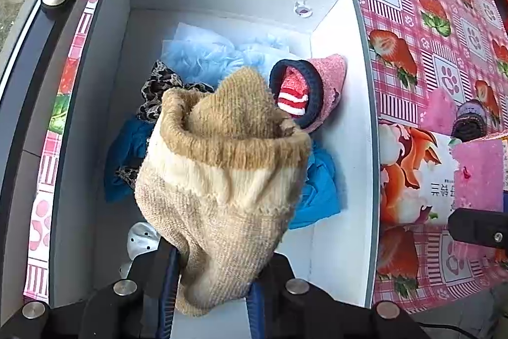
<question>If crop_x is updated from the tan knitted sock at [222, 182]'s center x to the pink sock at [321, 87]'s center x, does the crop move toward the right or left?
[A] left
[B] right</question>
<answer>[B]</answer>
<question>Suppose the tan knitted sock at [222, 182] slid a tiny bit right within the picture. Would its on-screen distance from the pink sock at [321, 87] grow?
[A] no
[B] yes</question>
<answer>[A]</answer>
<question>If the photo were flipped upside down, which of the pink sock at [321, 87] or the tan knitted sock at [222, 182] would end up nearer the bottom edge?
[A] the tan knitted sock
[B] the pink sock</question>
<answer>[B]</answer>
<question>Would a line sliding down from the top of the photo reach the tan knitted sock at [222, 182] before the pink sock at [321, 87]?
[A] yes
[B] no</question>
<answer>[B]</answer>
